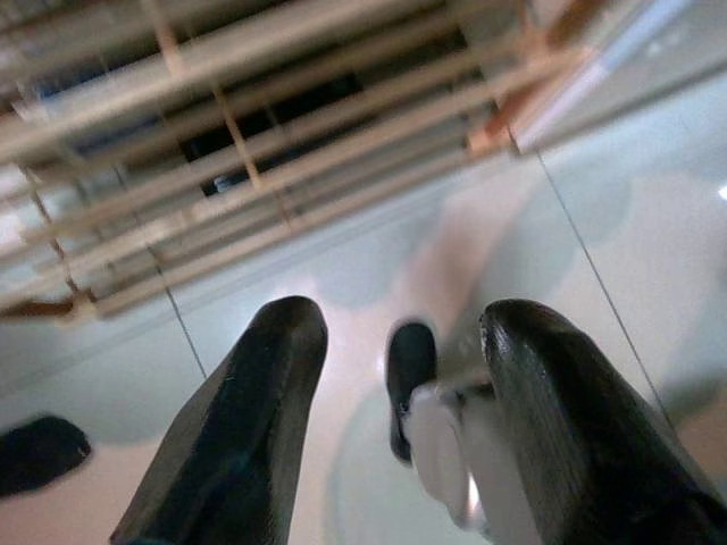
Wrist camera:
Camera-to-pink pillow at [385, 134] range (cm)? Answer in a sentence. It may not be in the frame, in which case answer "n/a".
n/a

